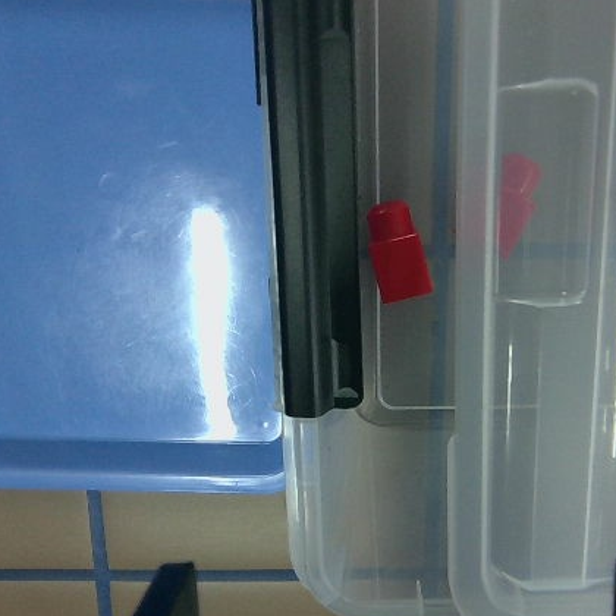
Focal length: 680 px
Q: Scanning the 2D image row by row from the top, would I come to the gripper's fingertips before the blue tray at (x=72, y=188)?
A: no
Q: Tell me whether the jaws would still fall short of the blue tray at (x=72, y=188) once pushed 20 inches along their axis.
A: no
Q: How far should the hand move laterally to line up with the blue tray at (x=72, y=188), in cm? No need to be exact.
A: left by 19 centimetres
